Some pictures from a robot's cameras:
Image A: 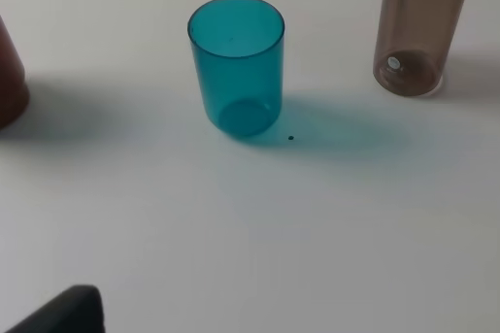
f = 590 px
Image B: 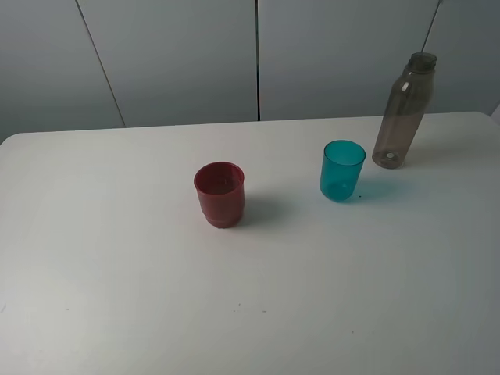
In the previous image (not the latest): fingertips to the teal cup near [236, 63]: 31.1 centimetres
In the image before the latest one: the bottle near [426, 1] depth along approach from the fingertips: 35.3 centimetres
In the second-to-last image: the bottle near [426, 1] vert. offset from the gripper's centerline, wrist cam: up 0.6 centimetres
